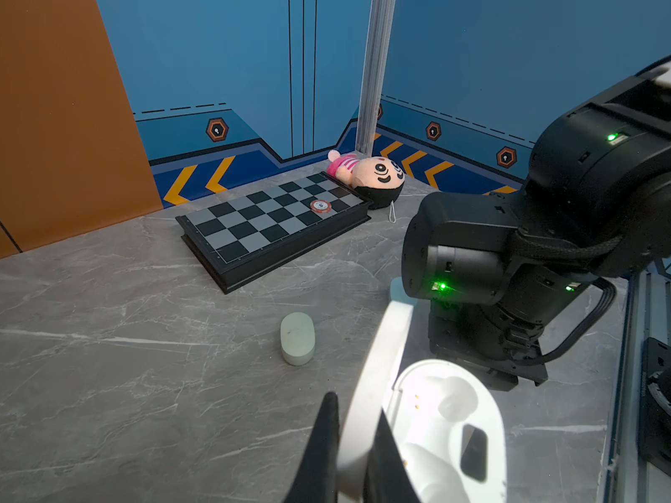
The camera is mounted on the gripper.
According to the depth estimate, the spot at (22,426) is 0.280m from the camera.
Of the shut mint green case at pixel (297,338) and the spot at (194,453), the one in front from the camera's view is the spot at (194,453).
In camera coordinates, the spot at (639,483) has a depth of 0.272m.
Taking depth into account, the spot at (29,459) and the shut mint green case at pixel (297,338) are 0.242m apart.
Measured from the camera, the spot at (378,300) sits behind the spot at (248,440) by 0.142m.
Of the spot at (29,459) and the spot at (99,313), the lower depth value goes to the spot at (29,459).
